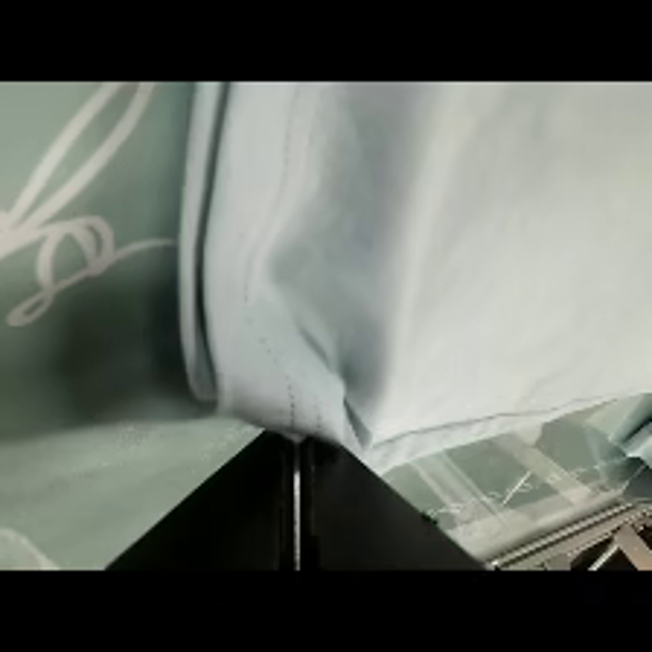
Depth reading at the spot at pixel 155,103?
Around 9.0 cm

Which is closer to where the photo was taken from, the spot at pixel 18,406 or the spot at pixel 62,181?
The spot at pixel 62,181

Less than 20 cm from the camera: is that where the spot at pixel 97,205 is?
Yep

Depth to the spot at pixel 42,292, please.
Around 10.1 cm

